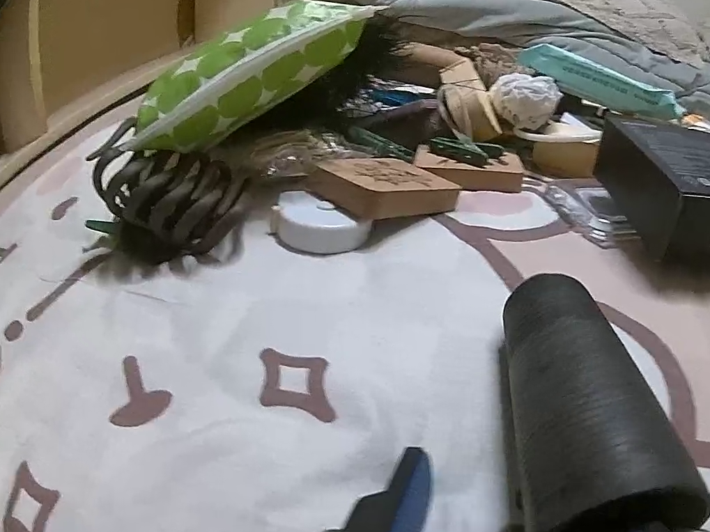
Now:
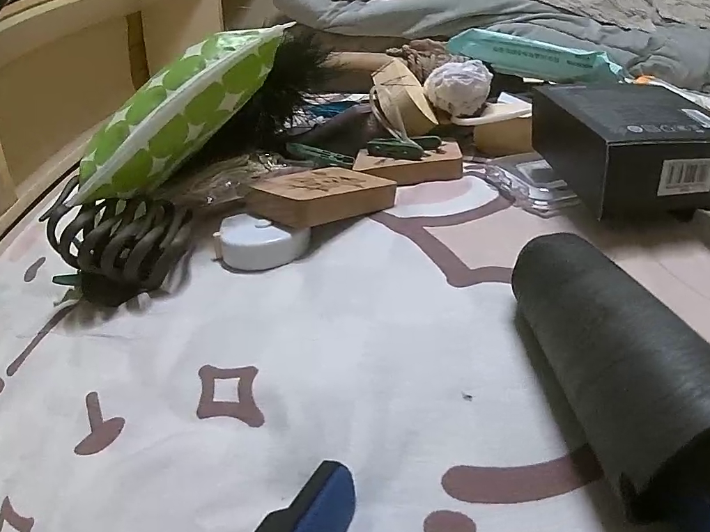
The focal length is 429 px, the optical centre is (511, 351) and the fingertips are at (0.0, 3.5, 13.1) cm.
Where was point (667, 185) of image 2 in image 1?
out of view
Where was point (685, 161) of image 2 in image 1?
out of view
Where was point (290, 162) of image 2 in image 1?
[350, 145]
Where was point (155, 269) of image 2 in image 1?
[208, 234]
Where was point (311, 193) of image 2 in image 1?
[381, 184]
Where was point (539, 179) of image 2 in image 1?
[600, 209]
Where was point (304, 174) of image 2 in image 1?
[367, 161]
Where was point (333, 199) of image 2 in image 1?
[403, 195]
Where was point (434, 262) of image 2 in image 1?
[500, 277]
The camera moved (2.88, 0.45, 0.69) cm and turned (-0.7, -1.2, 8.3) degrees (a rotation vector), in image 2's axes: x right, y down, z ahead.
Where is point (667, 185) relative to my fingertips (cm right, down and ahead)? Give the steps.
Match in image 1: out of view, so can't triangulate
Estimated depth ≈ 19.2 cm
Right of the camera ≈ 7.7 cm
Down from the camera ≈ -8.3 cm
From the fingertips = (right, down, depth) - fingertips = (7.7, -8.3, 19.2) - (0.0, 3.5, 13.1) = (7.7, -11.8, 6.1) cm
Between the fingers? no
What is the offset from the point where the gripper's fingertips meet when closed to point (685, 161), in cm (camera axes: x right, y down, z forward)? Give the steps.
Match in image 1: out of view, so can't triangulate
Estimated depth ≈ 18.3 cm
Right of the camera ≈ 8.5 cm
Down from the camera ≈ -9.3 cm
From the fingertips = (right, down, depth) - fingertips = (8.5, -9.3, 18.3) - (0.0, 3.5, 13.1) = (8.5, -12.8, 5.2) cm
Between the fingers? no
